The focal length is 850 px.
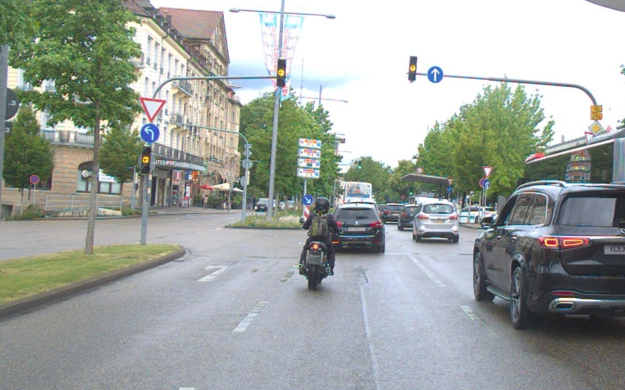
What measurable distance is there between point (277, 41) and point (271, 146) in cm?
626

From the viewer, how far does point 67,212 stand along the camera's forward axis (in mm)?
62406

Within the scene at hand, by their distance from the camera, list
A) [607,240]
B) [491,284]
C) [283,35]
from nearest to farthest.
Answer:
1. [607,240]
2. [491,284]
3. [283,35]

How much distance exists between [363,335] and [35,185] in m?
55.8

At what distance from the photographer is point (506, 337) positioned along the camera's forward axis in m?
9.51

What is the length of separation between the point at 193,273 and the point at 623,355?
10.8 m

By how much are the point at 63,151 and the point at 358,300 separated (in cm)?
6161

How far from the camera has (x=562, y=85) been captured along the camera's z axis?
29.4 metres

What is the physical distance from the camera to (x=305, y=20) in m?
50.7

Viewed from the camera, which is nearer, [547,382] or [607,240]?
[547,382]

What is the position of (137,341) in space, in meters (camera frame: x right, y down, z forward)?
(-1.85, 1.49, 9.19)

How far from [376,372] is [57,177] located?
67238 mm

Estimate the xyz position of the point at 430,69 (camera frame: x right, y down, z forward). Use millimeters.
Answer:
(4165, -4223, 29626)

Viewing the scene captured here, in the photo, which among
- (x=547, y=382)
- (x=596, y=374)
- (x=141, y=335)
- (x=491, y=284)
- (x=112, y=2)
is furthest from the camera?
(x=112, y=2)

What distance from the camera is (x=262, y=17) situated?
5094 centimetres

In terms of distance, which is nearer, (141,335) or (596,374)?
(596,374)

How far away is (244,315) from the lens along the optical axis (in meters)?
11.5

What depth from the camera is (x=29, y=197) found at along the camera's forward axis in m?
72.4

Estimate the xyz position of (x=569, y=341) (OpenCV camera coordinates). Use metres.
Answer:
(2.96, 1.61, 9.52)

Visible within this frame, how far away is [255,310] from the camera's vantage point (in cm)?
1201

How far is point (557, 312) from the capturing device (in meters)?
9.39

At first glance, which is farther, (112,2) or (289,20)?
(289,20)

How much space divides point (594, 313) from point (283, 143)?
44.5 meters
